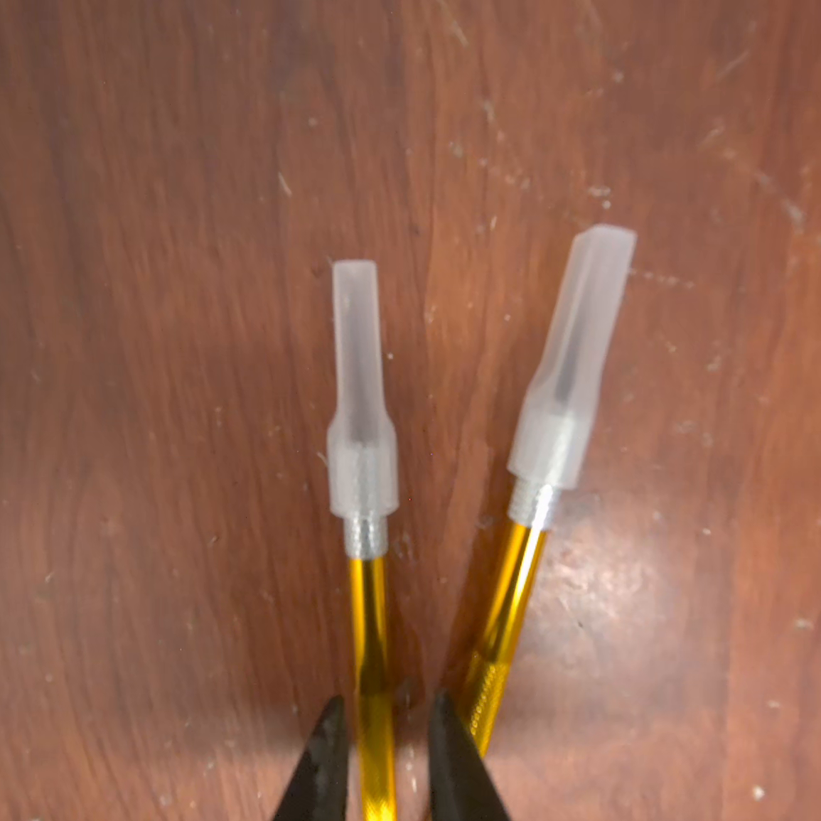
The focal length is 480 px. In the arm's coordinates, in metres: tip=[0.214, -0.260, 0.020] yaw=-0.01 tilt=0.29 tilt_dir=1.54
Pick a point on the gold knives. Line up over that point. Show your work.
Gold knives: pixel (373, 649)
Where the gripper would land: (392, 683)
Offset right in the picture ~ -0.004 m
Offset up in the picture ~ 0.010 m
Picture right, in the arm's axes = (cos(yaw), sin(yaw)) = (cos(-0.01), sin(-0.01)) = (1.000, -0.010)
Picture up, in the arm's axes = (-sin(yaw), cos(yaw)) = (0.010, 1.000)
Move = offset right * picture right + offset up * picture up = -0.004 * (1.000, -0.010) + 0.010 * (0.010, 1.000) = (-0.004, 0.010) m
New position = tip + move = (0.214, -0.260) + (-0.004, 0.010) = (0.210, -0.250) m
Distance to move = sqrt((-0.004)**2 + 0.010**2) = 0.011 m
Lined up already (within 0.02 m)? 0.011 < 0.02, so yes
